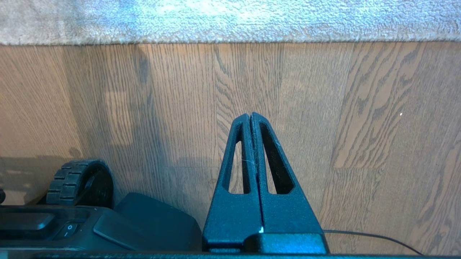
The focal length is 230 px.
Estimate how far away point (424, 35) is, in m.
0.393
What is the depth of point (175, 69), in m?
0.438
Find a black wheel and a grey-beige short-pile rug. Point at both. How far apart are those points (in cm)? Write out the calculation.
Black wheel: at (82, 183), depth: about 44.3 cm
Grey-beige short-pile rug: at (39, 22), depth: about 39.5 cm
Offset in the image plane: about 29.3 cm
Depth offset = 44.3 - 39.5 = 4.8 cm
Total distance = sqrt(offset in the image plane^2 + depth offset^2) = sqrt(29.3^2 + 4.8^2) = 29.7 cm
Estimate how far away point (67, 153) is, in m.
0.526
